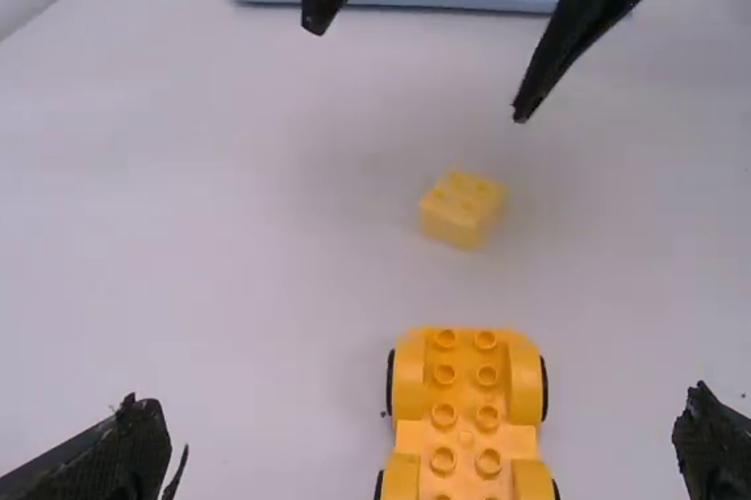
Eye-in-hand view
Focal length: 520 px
Would the yellow plastic block at pixel (463, 204) need a longer hook than the pale-yellow studded plastic block at pixel (467, 486) to pull it in to the camera? yes
By the rule that equal-sized things look smaller with distance, which of two equal-sized objects at these positions would seem largest, the yellow plastic block at pixel (463, 204) or the pale-yellow studded plastic block at pixel (467, 486)? the pale-yellow studded plastic block
